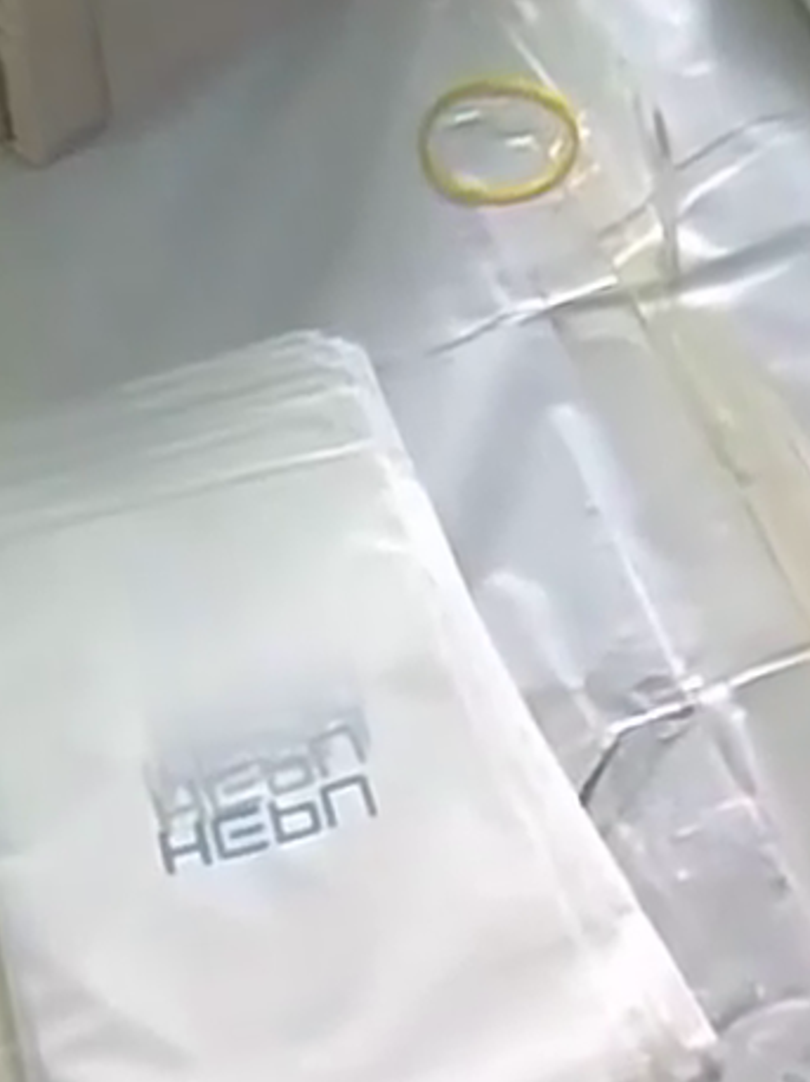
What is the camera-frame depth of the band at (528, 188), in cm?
51.2
